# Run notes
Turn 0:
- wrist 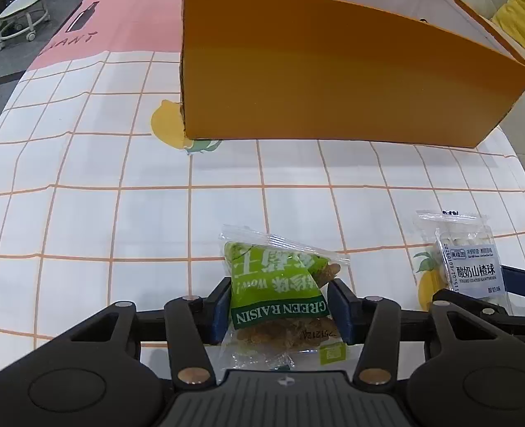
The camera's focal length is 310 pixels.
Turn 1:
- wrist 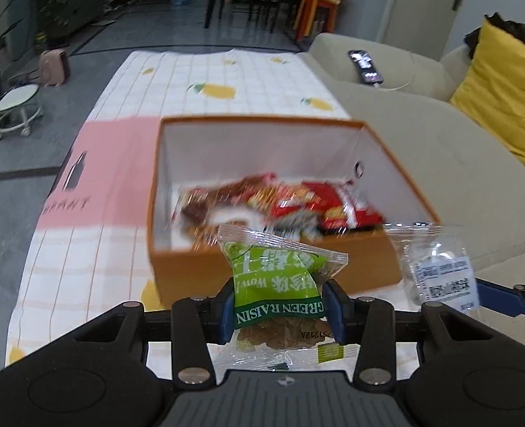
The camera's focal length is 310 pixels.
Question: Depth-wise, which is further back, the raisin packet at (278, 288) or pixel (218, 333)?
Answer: the raisin packet at (278, 288)

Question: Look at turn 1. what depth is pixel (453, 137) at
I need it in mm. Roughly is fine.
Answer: 727 mm

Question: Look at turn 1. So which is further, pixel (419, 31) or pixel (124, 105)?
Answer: pixel (419, 31)

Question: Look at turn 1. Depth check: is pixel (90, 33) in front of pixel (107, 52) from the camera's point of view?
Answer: no

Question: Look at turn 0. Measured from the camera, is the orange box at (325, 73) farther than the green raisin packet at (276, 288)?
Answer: yes

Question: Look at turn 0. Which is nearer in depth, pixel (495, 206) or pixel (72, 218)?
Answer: pixel (72, 218)

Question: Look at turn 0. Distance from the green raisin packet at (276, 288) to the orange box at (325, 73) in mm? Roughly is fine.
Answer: 135 mm

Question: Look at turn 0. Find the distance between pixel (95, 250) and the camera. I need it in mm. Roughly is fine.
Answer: 169 mm

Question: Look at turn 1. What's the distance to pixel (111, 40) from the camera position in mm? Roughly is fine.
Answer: 2312 mm

